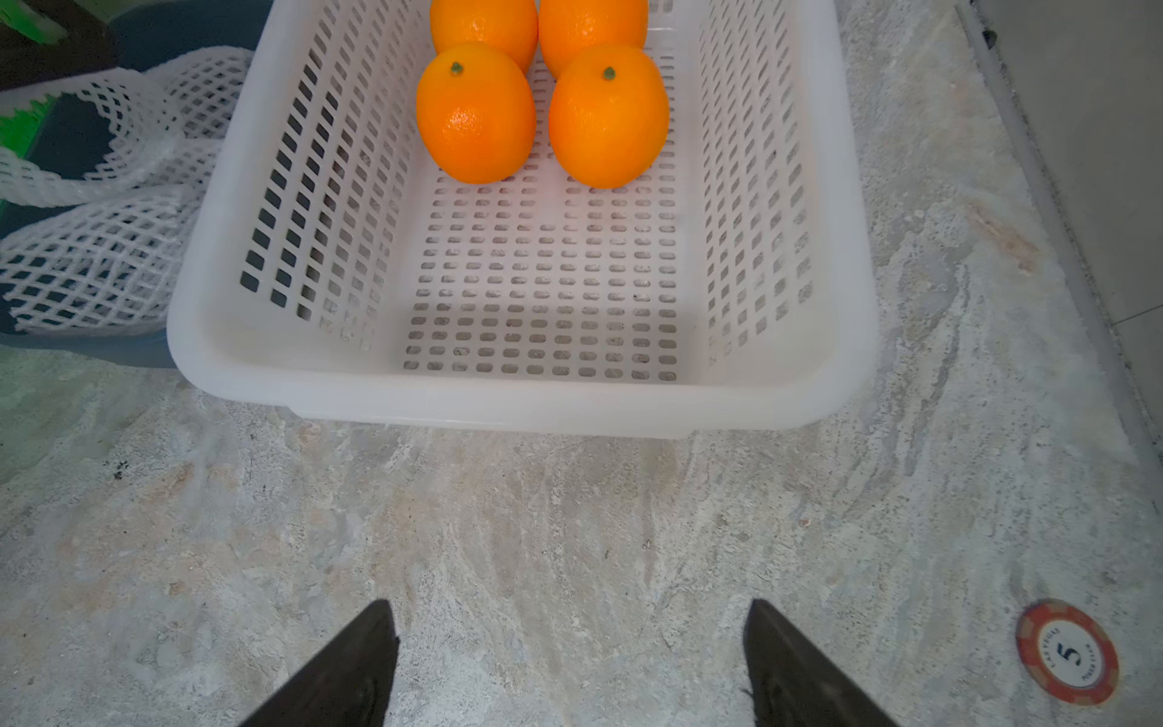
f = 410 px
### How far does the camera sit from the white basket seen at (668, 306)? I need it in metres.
0.256 m

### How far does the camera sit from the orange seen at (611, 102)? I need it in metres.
0.234 m

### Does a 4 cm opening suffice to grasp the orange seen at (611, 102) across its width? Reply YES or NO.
NO

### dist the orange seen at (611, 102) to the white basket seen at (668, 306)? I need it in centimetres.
11.5 cm

